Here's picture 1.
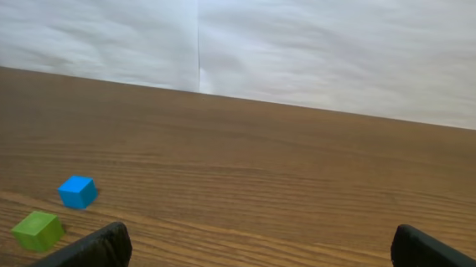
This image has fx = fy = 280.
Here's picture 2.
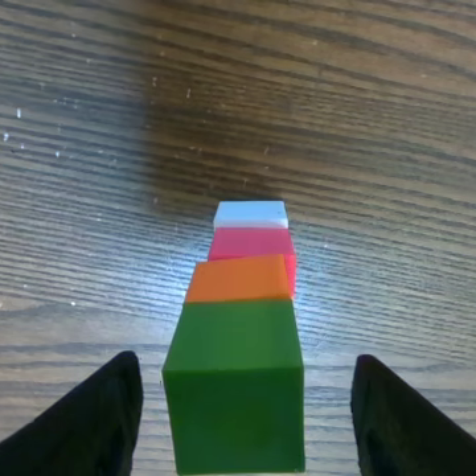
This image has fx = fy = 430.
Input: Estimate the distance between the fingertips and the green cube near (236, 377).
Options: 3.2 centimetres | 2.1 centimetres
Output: 2.1 centimetres
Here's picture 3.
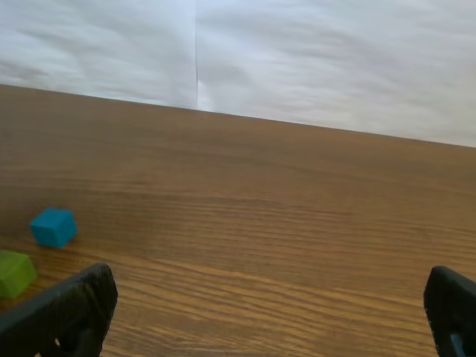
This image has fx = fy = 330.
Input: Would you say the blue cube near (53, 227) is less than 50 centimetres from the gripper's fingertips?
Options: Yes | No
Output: Yes
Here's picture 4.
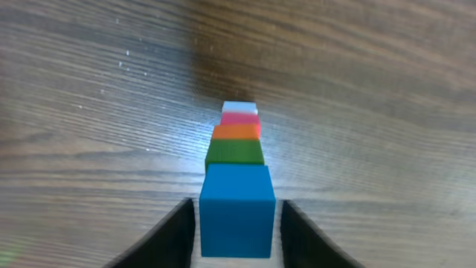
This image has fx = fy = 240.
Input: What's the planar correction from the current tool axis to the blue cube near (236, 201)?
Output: left 0.0 centimetres, up 1.6 centimetres
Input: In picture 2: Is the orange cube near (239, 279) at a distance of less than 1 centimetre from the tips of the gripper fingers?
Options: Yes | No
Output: No
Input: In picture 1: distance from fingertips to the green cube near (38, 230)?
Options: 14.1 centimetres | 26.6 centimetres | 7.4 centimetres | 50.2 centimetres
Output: 26.6 centimetres
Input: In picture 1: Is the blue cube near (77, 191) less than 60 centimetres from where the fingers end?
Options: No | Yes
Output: Yes
